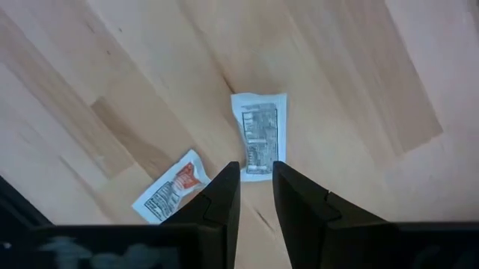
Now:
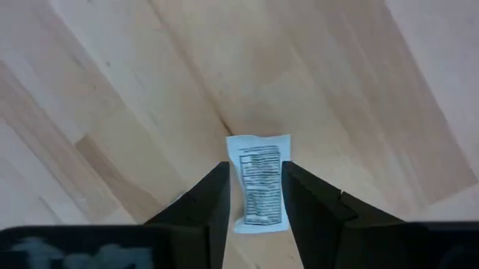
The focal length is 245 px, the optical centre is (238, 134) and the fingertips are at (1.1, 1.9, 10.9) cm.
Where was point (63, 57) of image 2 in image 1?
[76, 24]
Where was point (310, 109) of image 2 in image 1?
[304, 69]
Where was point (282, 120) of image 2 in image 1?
[279, 79]
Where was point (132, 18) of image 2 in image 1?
out of view
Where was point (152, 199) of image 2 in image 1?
[163, 154]
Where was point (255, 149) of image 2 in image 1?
[256, 106]
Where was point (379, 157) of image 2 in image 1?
[363, 112]
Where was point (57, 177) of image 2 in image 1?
[75, 138]
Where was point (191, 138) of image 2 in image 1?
[197, 96]
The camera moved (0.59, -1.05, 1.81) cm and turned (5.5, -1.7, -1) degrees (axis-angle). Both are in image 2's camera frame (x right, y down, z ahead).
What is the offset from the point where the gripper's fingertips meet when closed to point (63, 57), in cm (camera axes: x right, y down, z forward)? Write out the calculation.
Match in image 1: (76, 24)
Lens distortion: small
Corrected for the turn = (76, 24) rotated by (-5.5, 1.7, 1) degrees = (94, 50)
Disparity in x = 94 − 63 = 31 px
Pixels from centre = 94 − 238 = -144 px
Depth = (focal length × move right − pixels from centre × move ahead) / disparity = (245 × 0.59 − (-144) × 1.81) / 31 = (144.55 − (-260.64)) / 31 = 405.19 / 31 = 13.1 cm
Right of the camera ≈ -9.5 cm
Down from the camera ≈ -4.2 cm
Offset = (right, down, depth) − fingertips = (-9.5, -4.2, 13.1) − (1.1, 1.9, 10.9) = (-10.6, -6.1, 2.2) cm
Between the fingers? no
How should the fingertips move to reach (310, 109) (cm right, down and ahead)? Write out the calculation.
Match in image 1: (304, 69)
Lens distortion: small
Corrected for the turn = (304, 69) rotated by (-5.5, 1.7, 1) degrees = (311, 94)
Disparity in y = 94 − 109 = -15 px
Pixels from centre = 94 − 134 = -40 px
Depth = (focal length × move down − pixels from centre × move ahead) / disparity = (245 × (-1.05) − (-40) × 1.81) / (-15) = (-257.25 − (-72.4)) / (-15) = -184.85 / (-15) = 12.3 cm
Right of the camera = (x − centre x) × depth / focal length = (310 − 238) × 12.3 / 245 = 3.6 cm
Down from the camera = (y − centre y) × depth / focal length = (109 − 134) × 12.3 / 245 = -1.3 cm
Offset = (right, down, depth) − fingertips = (3.6, -1.3, 12.3) − (1.1, 1.9, 10.9) = (2.5, -3.2, 1.4) cm
Between the fingers? no
